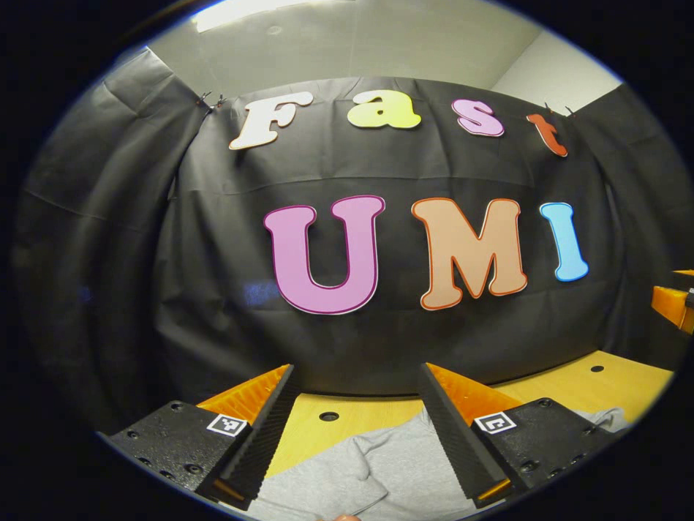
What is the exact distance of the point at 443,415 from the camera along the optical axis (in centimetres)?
8.0

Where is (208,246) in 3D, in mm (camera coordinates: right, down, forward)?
(-405, -46, 600)

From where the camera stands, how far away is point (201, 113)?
0.640 m

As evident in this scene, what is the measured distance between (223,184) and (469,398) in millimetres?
782

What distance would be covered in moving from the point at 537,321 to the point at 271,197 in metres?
0.866

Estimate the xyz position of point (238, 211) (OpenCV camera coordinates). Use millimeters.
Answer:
(-317, -160, 615)

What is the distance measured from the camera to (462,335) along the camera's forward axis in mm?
547

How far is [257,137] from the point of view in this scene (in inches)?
25.65

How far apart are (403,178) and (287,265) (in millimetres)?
406

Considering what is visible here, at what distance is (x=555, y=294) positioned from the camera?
19.40 inches

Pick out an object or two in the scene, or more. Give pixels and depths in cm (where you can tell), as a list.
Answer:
- yellow wooden table [591, 389]
- black cloth wall [365, 349]: 57.1 cm
- grey garment [365, 466]

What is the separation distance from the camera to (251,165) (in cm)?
63.1

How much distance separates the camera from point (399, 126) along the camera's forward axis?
0.615m

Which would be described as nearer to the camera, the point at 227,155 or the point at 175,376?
the point at 175,376

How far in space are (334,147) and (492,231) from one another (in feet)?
1.723

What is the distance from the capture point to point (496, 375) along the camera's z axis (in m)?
0.504
